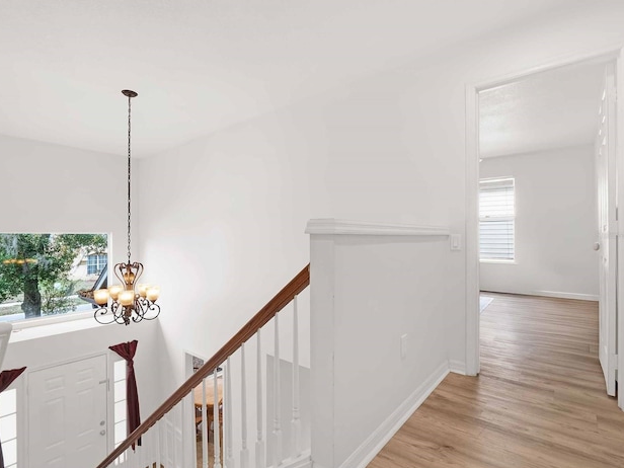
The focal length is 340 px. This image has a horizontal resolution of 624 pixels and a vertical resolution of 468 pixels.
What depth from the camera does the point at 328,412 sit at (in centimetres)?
132

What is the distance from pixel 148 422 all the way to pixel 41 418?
3241mm

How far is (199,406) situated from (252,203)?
4311mm

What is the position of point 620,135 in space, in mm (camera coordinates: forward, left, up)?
(1876, -1686, 540)

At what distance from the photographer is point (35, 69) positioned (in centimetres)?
271

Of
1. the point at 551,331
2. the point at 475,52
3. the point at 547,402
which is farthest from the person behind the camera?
the point at 551,331

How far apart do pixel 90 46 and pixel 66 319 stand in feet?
13.3

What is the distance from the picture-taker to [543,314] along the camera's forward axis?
4.11 m

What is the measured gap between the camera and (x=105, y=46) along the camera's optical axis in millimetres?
2427

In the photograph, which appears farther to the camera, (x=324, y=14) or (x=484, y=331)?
(x=484, y=331)

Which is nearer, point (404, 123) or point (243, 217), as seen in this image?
point (404, 123)

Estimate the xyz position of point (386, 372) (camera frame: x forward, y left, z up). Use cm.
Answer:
(166, -36, -67)

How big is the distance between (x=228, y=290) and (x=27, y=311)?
9.39 feet

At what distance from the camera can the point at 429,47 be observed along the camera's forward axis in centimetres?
249

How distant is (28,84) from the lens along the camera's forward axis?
9.75 feet

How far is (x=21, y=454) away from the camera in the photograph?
13.4ft

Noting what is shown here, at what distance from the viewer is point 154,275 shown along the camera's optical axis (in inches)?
214

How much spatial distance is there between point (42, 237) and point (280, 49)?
4.36 meters

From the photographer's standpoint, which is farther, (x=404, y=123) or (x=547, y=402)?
(x=404, y=123)

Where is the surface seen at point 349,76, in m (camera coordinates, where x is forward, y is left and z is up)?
(2.95, -0.33, 1.36)

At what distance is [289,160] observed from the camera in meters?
3.58

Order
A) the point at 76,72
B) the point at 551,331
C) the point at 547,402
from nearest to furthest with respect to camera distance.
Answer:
the point at 547,402, the point at 76,72, the point at 551,331

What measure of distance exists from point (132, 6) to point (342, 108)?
176cm
